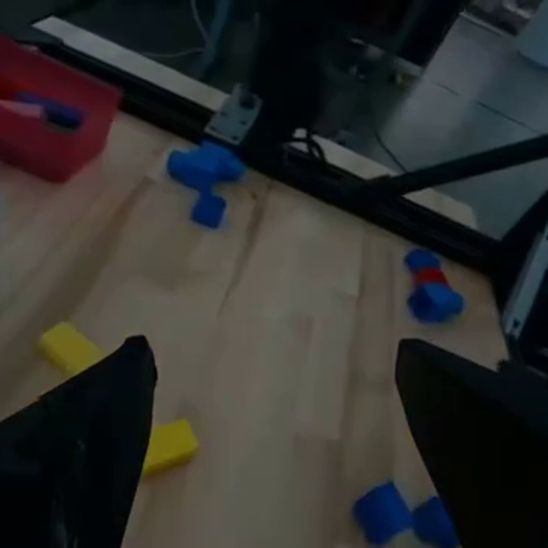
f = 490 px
Please say if the small blue cube @ <209, 206> is on the left or right of the tool.
1) right
2) left
2) left
How much more must the gripper move forward for its fingers to be level with the small blue block @ <381, 512>?
1) 10 centimetres
2) 49 centimetres
3) 17 centimetres
4) 29 centimetres
3) 17 centimetres
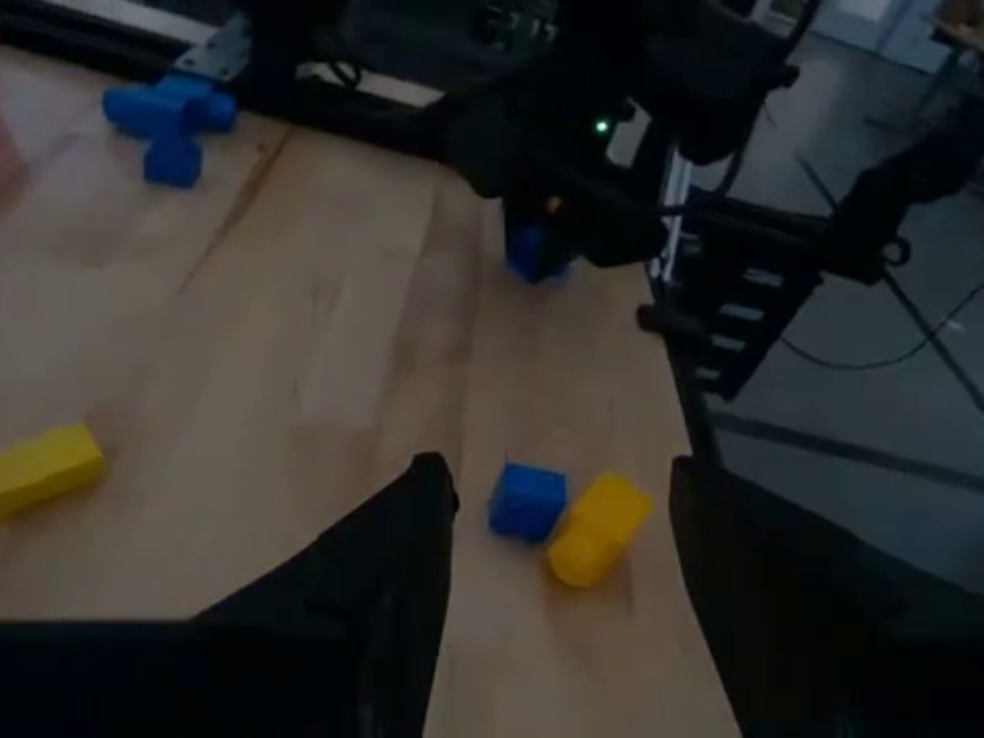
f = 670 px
How much more must the gripper move forward for its fingers to be level with the small blue block @ <529, 499>?
1) 19 centimetres
2) 5 centimetres
3) 8 centimetres
4) 12 centimetres
1) 19 centimetres
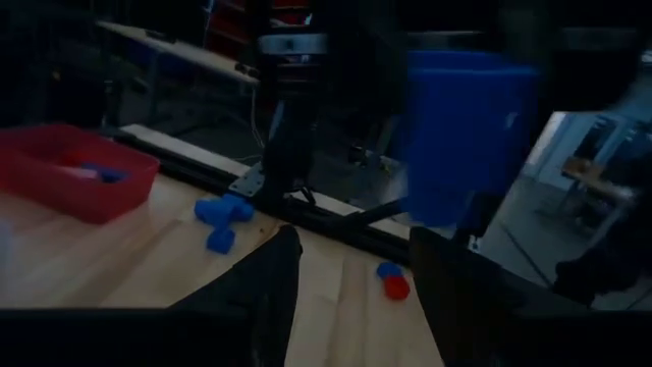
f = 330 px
How much more must the gripper move forward for its fingers to be level with the small blue block @ <220, 240>?
1) 33 centimetres
2) 17 centimetres
3) 23 centimetres
4) 46 centimetres
1) 33 centimetres
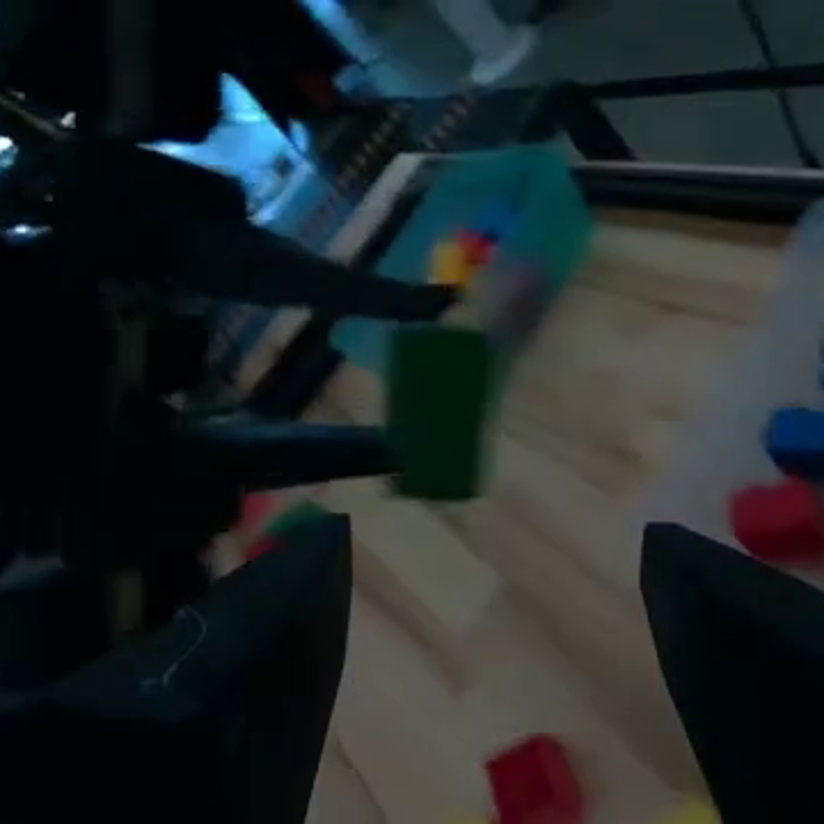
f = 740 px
How much more must the gripper move forward for its fingers to be level with the blue block @ <811, 438>?
1) 19 centimetres
2) 6 centimetres
3) 10 centimetres
1) 19 centimetres
